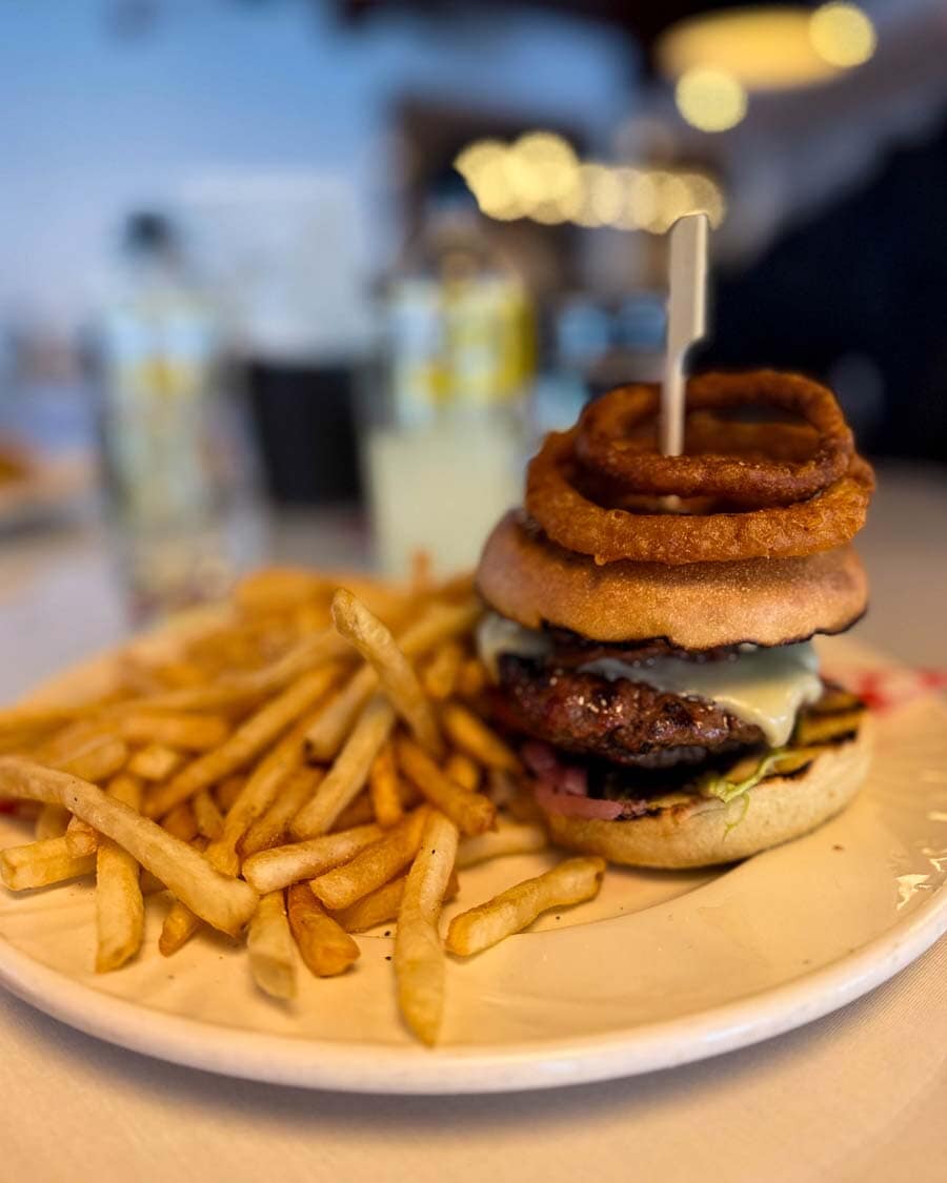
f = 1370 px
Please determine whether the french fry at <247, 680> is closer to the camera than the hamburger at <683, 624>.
No.

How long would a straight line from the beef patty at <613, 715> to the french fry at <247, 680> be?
~110 mm.

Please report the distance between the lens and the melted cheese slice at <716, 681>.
~363 mm.

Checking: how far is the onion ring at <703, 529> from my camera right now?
~339 mm.

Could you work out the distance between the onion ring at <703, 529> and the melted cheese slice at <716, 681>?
~47 mm.

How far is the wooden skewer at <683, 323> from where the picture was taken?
~372 mm.

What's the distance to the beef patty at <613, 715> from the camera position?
~361 mm.

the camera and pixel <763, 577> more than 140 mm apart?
Yes.

